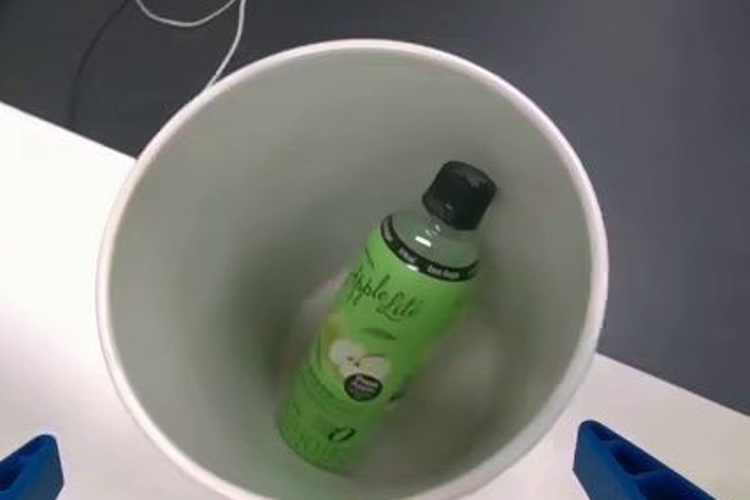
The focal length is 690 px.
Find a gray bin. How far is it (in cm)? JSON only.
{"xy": [223, 209], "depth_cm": 37.1}
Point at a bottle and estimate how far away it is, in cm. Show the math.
Position in the image: (378, 330)
Edges: (341, 283), (436, 343)
Span in the image = sqrt((436 - 341)**2 + (343 - 283)**2) = 112 px
Physical span ~ 6.1 cm
Depth = focal length * physical span / span in the image = 690 * 6.1 / 112 = 37.6 cm
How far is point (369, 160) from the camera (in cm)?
39.3
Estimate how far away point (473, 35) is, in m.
1.420
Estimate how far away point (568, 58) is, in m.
1.361
